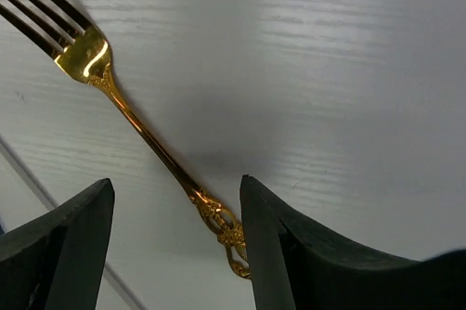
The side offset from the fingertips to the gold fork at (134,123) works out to two centimetres left.
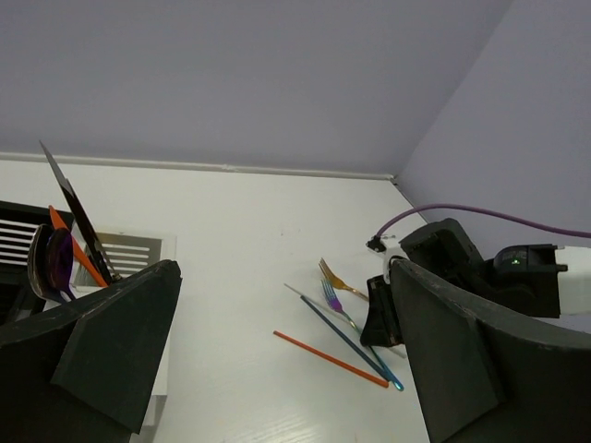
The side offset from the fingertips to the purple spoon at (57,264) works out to nineteen centimetres left.
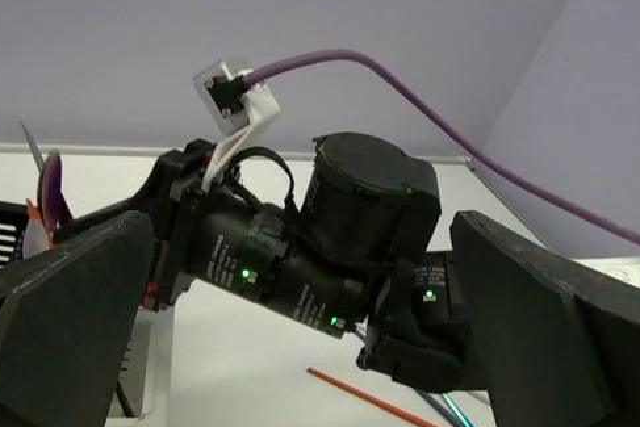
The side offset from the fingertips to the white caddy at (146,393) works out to eleven centimetres left.
